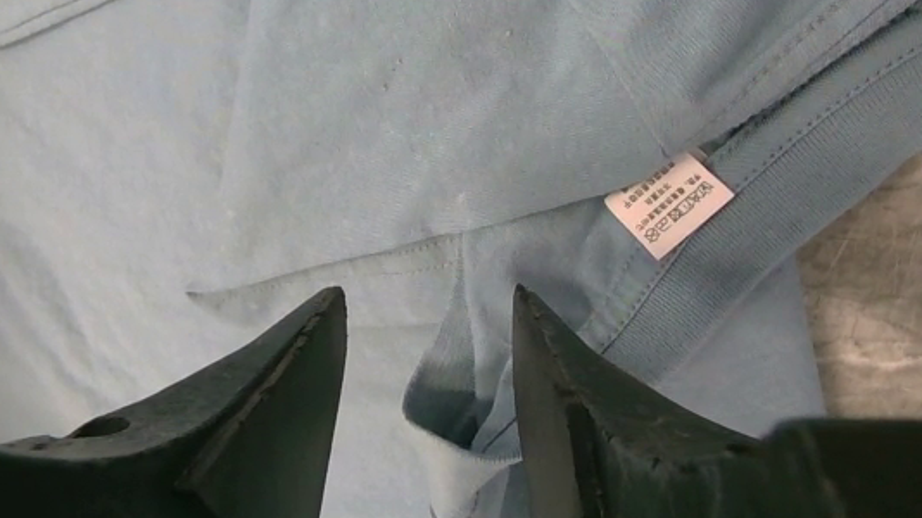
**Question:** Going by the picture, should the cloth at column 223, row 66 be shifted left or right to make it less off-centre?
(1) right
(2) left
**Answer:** 1

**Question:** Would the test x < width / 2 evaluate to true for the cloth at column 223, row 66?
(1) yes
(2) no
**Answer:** 1

